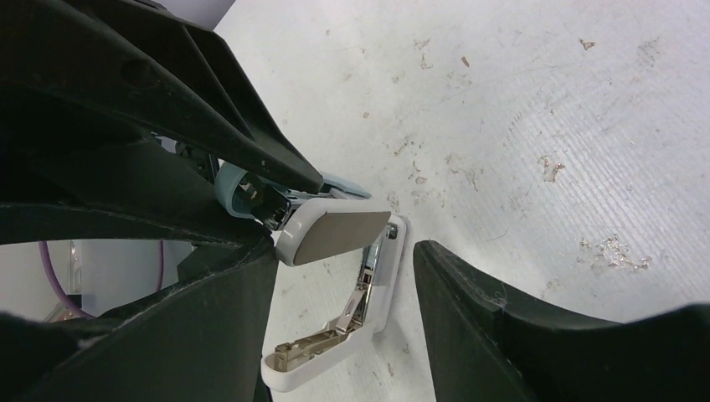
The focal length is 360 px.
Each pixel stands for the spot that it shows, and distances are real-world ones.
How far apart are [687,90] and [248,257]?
11.09 inches

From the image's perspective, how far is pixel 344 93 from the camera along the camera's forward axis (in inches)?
16.05

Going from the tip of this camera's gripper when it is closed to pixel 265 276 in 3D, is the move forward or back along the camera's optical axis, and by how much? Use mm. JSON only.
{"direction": "back", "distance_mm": 20}

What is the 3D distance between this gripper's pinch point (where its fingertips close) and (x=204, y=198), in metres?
0.065

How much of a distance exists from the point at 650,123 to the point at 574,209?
71mm

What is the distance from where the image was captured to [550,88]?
0.904 ft

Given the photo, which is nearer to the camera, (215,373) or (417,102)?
(215,373)

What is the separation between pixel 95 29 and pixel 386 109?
11.88 inches

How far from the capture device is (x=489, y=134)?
29.8cm

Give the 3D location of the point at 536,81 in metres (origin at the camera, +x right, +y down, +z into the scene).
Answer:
(0.144, -0.093, 0.283)

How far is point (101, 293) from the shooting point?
719 mm

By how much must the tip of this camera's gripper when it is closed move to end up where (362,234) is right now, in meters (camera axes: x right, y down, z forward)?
(0.008, -0.002, 0.024)

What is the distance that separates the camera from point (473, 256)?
0.947ft

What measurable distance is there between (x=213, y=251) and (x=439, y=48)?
0.385 m

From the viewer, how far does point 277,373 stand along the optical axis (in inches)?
9.36

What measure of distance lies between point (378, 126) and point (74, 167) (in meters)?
0.281

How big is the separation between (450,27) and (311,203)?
27.9cm

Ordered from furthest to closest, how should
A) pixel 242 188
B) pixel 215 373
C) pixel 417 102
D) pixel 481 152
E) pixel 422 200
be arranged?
pixel 417 102, pixel 422 200, pixel 481 152, pixel 242 188, pixel 215 373

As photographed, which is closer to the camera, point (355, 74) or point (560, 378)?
point (560, 378)

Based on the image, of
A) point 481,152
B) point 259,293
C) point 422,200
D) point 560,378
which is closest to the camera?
point 560,378

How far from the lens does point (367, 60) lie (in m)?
0.395

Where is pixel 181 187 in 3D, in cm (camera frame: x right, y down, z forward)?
(-7.3, -0.6, 15.5)

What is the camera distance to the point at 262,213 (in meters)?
0.159

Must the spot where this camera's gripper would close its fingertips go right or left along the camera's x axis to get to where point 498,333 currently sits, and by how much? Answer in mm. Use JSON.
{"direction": "right", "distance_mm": 30}

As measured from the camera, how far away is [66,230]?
4.64 inches

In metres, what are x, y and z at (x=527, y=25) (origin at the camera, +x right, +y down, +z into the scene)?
(0.143, -0.143, 0.295)
